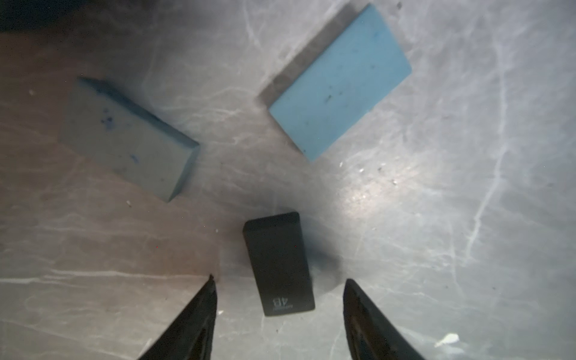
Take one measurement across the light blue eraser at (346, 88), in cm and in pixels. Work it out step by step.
True size ≈ 2.4 cm
Edges: (317, 57), (368, 112)
Size in pixels = √((368 - 317)² + (112 - 57)²) = 75 px
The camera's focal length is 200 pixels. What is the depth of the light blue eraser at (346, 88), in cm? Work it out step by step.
Depth = focal length × true size / size in pixels = 200 × 2.4 / 75 = 6.4 cm
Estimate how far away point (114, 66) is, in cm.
7.6
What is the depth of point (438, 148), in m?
0.083
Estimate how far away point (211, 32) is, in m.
0.072
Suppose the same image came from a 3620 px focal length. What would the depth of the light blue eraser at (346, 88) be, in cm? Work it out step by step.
Depth = focal length × true size / size in pixels = 3620 × 2.4 / 75 = 115.8 cm
